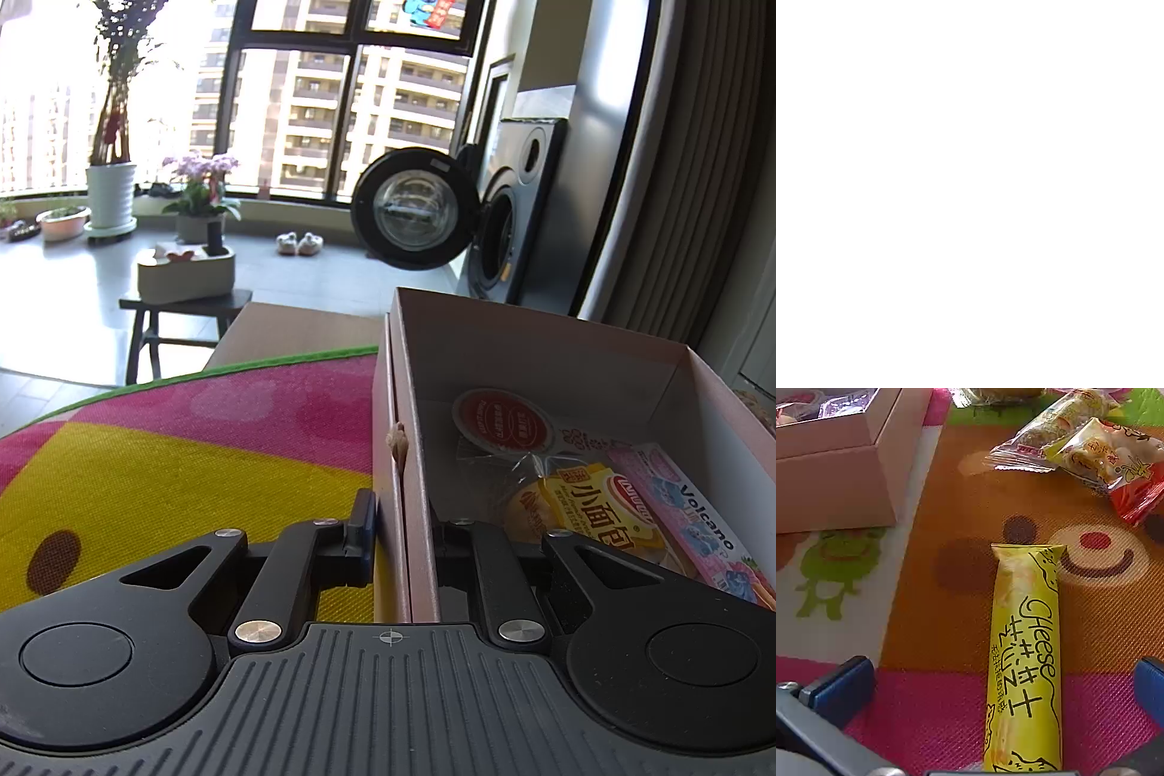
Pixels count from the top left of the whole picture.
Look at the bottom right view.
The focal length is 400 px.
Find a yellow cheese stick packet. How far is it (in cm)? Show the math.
Position in the image: (1025, 654)
Edges: (988, 658), (1060, 658)
Size in the image = 1060 − 988 = 72 px
True size ≈ 2.6 cm
Distance from the camera = focal length × true size ÷ size in the image = 400 × 2.6 ÷ 72 = 14.4 cm
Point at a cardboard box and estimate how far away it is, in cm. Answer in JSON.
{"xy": [784, 495], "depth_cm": 19.2}
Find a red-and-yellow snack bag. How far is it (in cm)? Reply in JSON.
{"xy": [1126, 463], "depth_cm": 21.0}
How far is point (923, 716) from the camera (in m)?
0.141
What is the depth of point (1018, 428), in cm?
28.2
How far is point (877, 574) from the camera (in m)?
0.192
